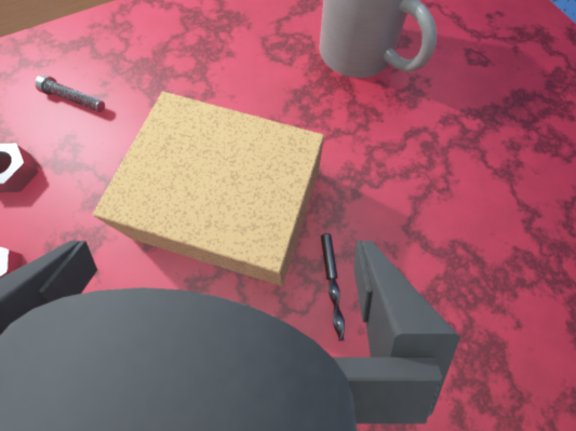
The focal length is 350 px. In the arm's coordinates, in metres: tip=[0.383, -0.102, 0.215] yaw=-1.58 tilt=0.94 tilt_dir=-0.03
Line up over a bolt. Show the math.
Bolt: pixel (66, 93)
Where the gripper would land, going straight down: (255, 292)
Gap right in the picture ~ -0.160 m
Gap up in the picture ~ 0.157 m
Picture right, in the arm's axes = (cos(yaw), sin(yaw)) = (cos(-1.58), sin(-1.58)) = (-0.009, -1.000)
Picture up, in the arm's axes = (-sin(yaw), cos(yaw)) = (1.000, -0.009)
Move = gap right * picture right + gap up * picture up = -0.160 * (-0.009, -1.000) + 0.157 * (1.000, -0.009) = (0.158, 0.159) m
New position = tip + move = (0.383, -0.102) + (0.158, 0.159) = (0.541, 0.057) m
Length of the move = sqrt(0.158**2 + 0.159**2) = 0.224 m
Lined up to begin with (within 0.02 m)? 0.224 >= 0.02, so no
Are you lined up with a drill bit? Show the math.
Drill bit: pixel (333, 284)
Where the gripper would land, going straight down: (255, 292)
Gap right in the picture ~ 0.053 m
Gap up in the picture ~ 0.004 m
Picture right, in the arm's axes = (cos(yaw), sin(yaw)) = (cos(-1.58), sin(-1.58)) = (-0.009, -1.000)
Picture up, in the arm's axes = (-sin(yaw), cos(yaw)) = (1.000, -0.009)
Move = gap right * picture right + gap up * picture up = 0.053 * (-0.009, -1.000) + 0.004 * (1.000, -0.009) = (0.004, -0.053) m
New position = tip + move = (0.383, -0.102) + (0.004, -0.053) = (0.387, -0.155) m
Length of the move = sqrt(0.004**2 + (-0.053)**2) = 0.053 m
Lined up (within 0.02 m)? 0.053 >= 0.02, so no
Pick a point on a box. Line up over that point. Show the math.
Box: pixel (215, 186)
Where the gripper would land, going straight down: (255, 292)
Gap right in the picture ~ -0.021 m
Gap up in the picture ~ 0.055 m
Picture right, in the arm's axes = (cos(yaw), sin(yaw)) = (cos(-1.58), sin(-1.58)) = (-0.009, -1.000)
Picture up, in the arm's axes = (-sin(yaw), cos(yaw)) = (1.000, -0.009)
Move = gap right * picture right + gap up * picture up = -0.021 * (-0.009, -1.000) + 0.055 * (1.000, -0.009) = (0.055, 0.021) m
New position = tip + move = (0.383, -0.102) + (0.055, 0.021) = (0.438, -0.081) m
Length of the move = sqrt(0.055**2 + 0.021**2) = 0.059 m
Lined up to begin with (within 0.02 m)? 0.059 >= 0.02, so no
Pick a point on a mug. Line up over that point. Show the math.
Mug: pixel (373, 10)
Where the gripper would land, going straight down: (255, 292)
Gap right in the picture ~ 0.082 m
Gap up in the picture ~ 0.187 m
Picture right, in the arm's axes = (cos(yaw), sin(yaw)) = (cos(-1.58), sin(-1.58)) = (-0.009, -1.000)
Picture up, in the arm's axes = (-sin(yaw), cos(yaw)) = (1.000, -0.009)
Move = gap right * picture right + gap up * picture up = 0.082 * (-0.009, -1.000) + 0.187 * (1.000, -0.009) = (0.186, -0.084) m
New position = tip + move = (0.383, -0.102) + (0.186, -0.084) = (0.569, -0.186) m
Length of the move = sqrt(0.186**2 + (-0.084)**2) = 0.204 m
Lined up to begin with (within 0.02 m)? 0.204 >= 0.02, so no
